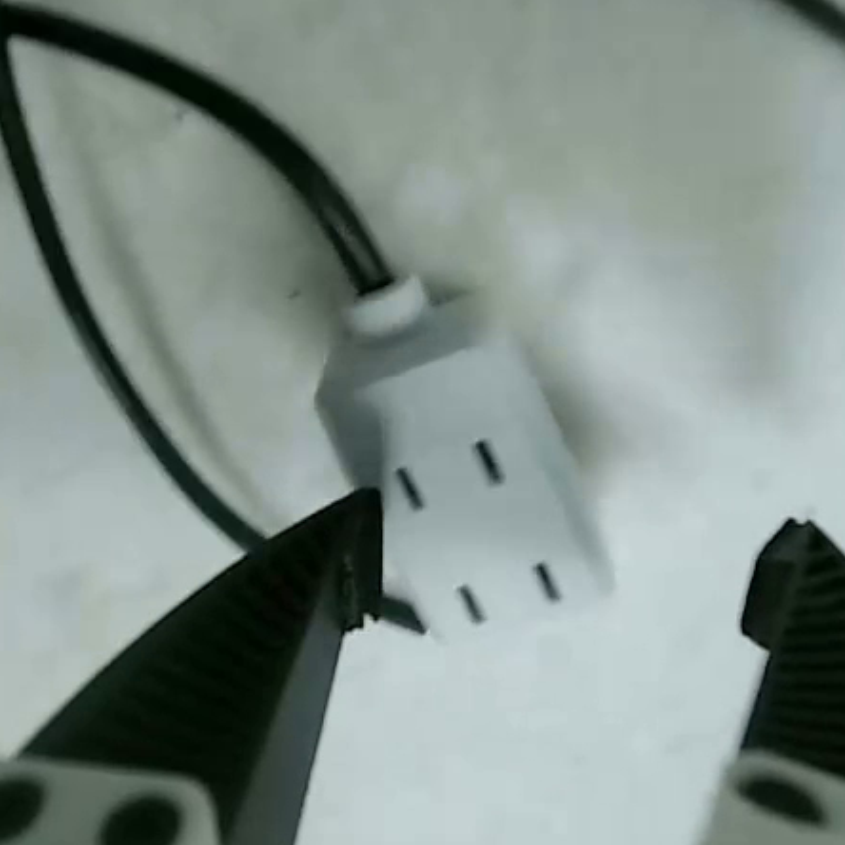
- Could a parallel gripper set to 5 centimetres close around the white plug at (x=434, y=408)? True or false?
- True
